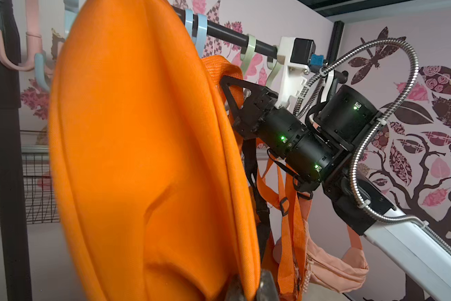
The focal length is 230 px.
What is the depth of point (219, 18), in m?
0.65
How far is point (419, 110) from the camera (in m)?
0.75
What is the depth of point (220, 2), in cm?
64.2
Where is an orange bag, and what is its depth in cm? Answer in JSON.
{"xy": [151, 188], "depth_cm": 9.4}
